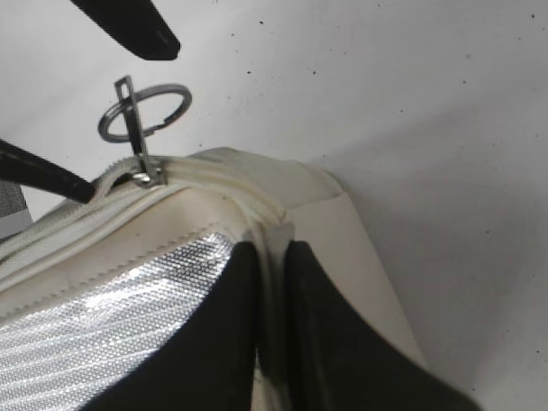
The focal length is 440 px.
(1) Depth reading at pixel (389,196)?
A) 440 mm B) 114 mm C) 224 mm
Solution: C
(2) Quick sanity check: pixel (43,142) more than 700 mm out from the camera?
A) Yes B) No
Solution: B
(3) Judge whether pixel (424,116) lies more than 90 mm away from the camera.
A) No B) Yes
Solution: B
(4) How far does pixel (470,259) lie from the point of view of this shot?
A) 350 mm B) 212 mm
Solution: B
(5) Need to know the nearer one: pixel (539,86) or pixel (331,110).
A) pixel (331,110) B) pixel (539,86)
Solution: B
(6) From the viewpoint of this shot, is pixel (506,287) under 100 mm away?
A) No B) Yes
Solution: A
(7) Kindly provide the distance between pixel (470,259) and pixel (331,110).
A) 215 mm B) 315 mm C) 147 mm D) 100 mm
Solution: D
